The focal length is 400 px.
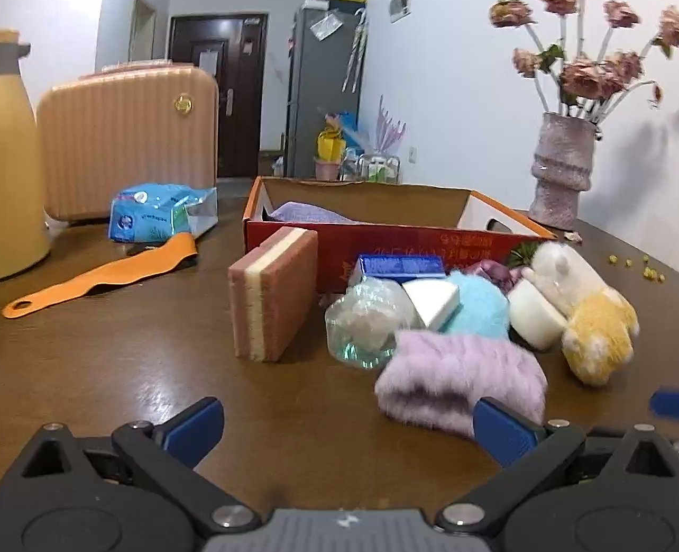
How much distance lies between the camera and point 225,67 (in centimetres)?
409.9

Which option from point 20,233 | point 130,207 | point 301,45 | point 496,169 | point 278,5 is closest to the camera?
point 20,233

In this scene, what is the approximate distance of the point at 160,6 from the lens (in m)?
3.26

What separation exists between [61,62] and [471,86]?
2580 mm

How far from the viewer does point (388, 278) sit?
1.015 feet

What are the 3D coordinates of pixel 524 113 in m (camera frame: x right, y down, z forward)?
(0.602, -0.547, 1.128)

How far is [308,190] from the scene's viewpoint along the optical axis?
551 mm

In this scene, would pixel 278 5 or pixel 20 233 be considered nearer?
pixel 20 233

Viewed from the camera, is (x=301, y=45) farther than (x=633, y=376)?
Yes

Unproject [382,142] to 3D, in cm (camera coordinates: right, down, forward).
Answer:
(27.3, -87.9, 248.2)

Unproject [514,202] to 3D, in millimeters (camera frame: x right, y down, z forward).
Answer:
(584, -253, 1226)

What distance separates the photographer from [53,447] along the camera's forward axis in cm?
7.2

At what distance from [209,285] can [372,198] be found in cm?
28.7

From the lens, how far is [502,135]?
1.26m

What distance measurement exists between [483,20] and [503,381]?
1581 millimetres

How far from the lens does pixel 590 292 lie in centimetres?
28.4

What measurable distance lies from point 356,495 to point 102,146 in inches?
22.88

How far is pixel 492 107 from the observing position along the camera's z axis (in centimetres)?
130.6

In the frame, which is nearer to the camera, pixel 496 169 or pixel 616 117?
pixel 616 117

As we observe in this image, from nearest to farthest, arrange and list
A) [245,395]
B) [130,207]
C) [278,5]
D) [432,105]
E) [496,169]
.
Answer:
[245,395], [130,207], [496,169], [432,105], [278,5]

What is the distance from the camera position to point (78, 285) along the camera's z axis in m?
0.35

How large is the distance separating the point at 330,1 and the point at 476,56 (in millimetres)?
1972

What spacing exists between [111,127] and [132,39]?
3.44 m
